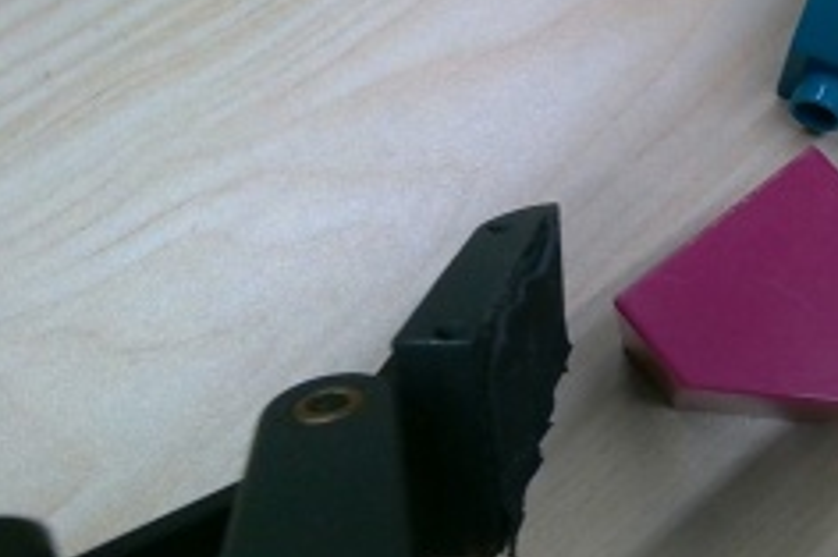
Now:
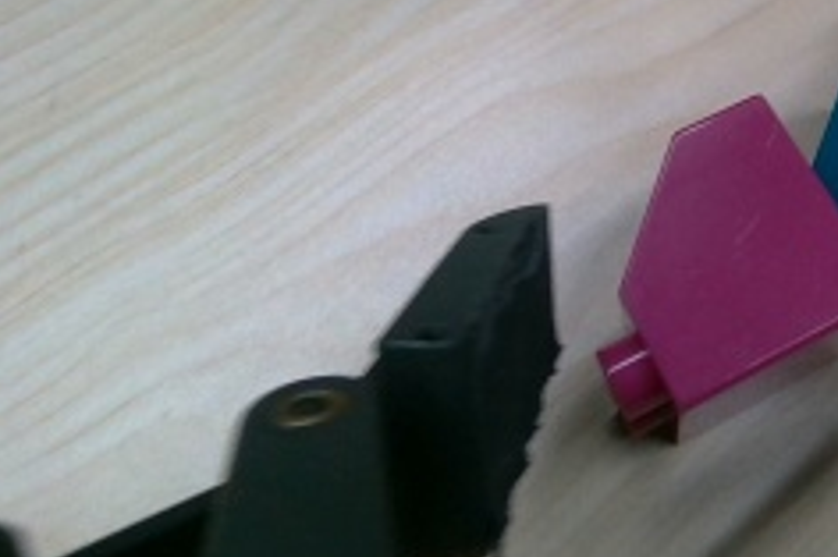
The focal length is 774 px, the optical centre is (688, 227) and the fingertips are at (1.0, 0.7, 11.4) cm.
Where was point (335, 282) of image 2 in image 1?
[351, 113]
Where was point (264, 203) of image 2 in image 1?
[281, 39]
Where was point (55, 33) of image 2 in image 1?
out of view
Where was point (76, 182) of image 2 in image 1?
[97, 14]
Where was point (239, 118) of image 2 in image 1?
out of view
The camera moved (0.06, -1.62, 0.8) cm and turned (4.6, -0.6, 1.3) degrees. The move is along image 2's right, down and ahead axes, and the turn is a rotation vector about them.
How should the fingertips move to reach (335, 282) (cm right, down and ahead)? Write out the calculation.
Same point in image 1: (351, 113)
Lens distortion: small
Without the rotation = (351, 113) rotated by (-4.6, 0.6, -1.3) degrees = (362, 184)
Parallax in y = 184 - 282 = -98 px
Pixels from centre = 184 - 227 = -43 px
Depth = (focal length * move down - pixels from centre * move ahead) / parallax = (774 * (-1.62) - (-43) * 0.8) / (-98) = (-1253.88 - (-34.4)) / (-98) = -1219.48 / (-98) = 12.4 cm
Right of the camera = (x - centre x) * depth / focal length = (335 - 688) * 12.4 / 774 = -5.7 cm
Down from the camera = (y - centre y) * depth / focal length = (282 - 227) * 12.4 / 774 = 0.9 cm
From the fingertips = (right, down, depth) - fingertips = (-5.7, 0.9, 12.4) - (1.0, 0.7, 11.4) = (-6.7, 0.2, 1.0) cm
Would closing now pinch that exact spot? no
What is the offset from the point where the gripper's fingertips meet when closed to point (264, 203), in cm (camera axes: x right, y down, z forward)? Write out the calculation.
Same point in image 1: (281, 39)
Lens distortion: small
Without the rotation = (281, 39) rotated by (-4.6, 0.6, -1.3) degrees = (294, 113)
Parallax in y = 113 - 203 = -90 px
Pixels from centre = 113 - 227 = -114 px
Depth = (focal length * move down - pixels from centre * move ahead) / parallax = (774 * (-1.62) - (-114) * 0.8) / (-90) = (-1253.88 - (-91.2)) / (-90) = -1162.68 / (-90) = 12.9 cm
Right of the camera = (x - centre x) * depth / focal length = (264 - 688) * 12.9 / 774 = -7.1 cm
Down from the camera = (y - centre y) * depth / focal length = (203 - 227) * 12.9 / 774 = -0.4 cm
From the fingertips = (right, down, depth) - fingertips = (-7.1, -0.4, 12.9) - (1.0, 0.7, 11.4) = (-8.1, -1.1, 1.5) cm
Would closing now pinch that exact spot? no
